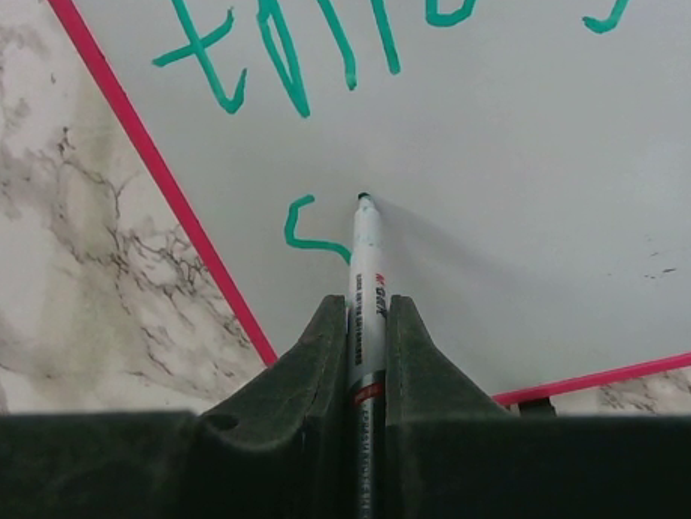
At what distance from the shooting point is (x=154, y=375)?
30.7cm

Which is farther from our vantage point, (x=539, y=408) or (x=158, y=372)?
(x=158, y=372)

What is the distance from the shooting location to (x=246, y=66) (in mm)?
171

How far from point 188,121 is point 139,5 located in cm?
3.4

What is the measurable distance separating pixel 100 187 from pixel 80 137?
0.108ft

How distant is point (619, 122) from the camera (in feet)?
0.554

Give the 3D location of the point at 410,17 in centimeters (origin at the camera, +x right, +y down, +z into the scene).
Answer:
(1.8, -6.7, 15.9)

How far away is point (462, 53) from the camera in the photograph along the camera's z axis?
162 millimetres

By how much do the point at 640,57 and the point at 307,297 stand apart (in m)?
0.132

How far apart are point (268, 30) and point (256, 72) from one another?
0.013m

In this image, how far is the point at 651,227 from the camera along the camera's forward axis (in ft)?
0.613

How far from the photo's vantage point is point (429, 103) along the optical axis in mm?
171

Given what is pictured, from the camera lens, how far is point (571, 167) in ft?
0.585

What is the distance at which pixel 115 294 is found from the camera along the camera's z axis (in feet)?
1.047

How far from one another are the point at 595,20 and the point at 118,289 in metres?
0.262

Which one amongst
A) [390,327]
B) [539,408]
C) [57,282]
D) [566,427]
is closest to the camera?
[566,427]

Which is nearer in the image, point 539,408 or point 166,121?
point 166,121

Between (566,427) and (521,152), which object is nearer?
(566,427)

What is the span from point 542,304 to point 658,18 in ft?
0.330

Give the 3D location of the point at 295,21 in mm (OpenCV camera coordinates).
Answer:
(-14, -66, 163)

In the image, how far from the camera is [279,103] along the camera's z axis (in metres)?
0.176

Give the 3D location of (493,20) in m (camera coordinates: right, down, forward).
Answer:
(0.041, -0.066, 0.157)

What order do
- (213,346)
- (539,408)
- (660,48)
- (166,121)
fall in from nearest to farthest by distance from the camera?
(660,48), (166,121), (539,408), (213,346)
